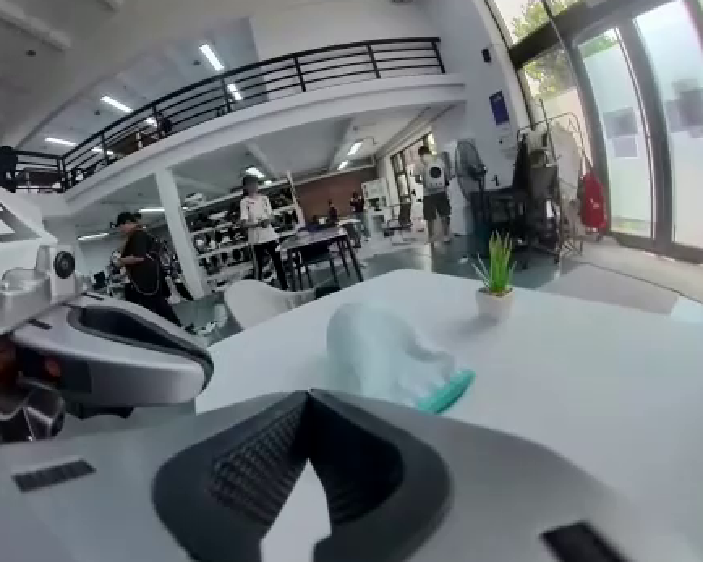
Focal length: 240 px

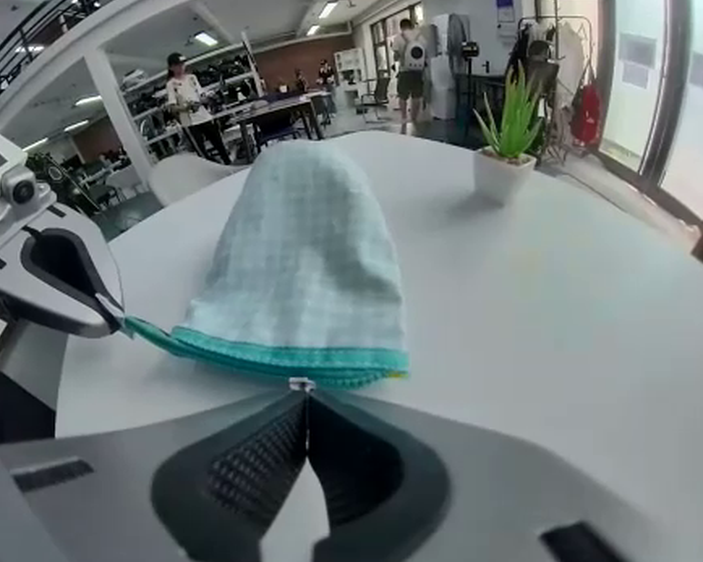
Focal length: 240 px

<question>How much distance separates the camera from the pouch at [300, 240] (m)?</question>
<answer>0.15</answer>
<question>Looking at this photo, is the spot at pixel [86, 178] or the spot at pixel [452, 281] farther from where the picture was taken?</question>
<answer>spot at pixel [86, 178]</answer>
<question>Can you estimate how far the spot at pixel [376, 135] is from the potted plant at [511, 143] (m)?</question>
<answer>0.32</answer>
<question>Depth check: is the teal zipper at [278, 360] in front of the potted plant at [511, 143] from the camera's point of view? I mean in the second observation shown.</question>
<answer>Yes.</answer>
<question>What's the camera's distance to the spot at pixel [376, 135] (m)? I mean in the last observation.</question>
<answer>0.45</answer>
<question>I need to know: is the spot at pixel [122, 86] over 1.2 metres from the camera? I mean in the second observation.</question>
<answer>Yes.</answer>
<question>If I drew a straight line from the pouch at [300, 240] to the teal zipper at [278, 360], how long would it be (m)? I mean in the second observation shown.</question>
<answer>0.08</answer>
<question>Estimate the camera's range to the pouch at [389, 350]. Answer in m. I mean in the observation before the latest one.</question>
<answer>0.30</answer>
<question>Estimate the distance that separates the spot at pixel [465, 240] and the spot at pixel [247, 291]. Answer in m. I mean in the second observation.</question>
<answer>0.18</answer>
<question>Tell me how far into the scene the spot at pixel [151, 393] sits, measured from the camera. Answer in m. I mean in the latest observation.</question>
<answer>0.12</answer>
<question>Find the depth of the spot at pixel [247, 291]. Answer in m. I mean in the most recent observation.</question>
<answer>0.14</answer>
